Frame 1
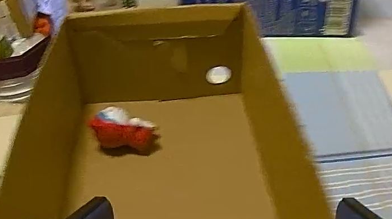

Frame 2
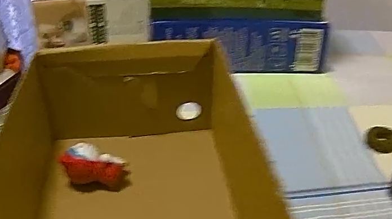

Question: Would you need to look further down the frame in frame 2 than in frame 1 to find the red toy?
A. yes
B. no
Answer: A

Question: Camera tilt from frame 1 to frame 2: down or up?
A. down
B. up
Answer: B

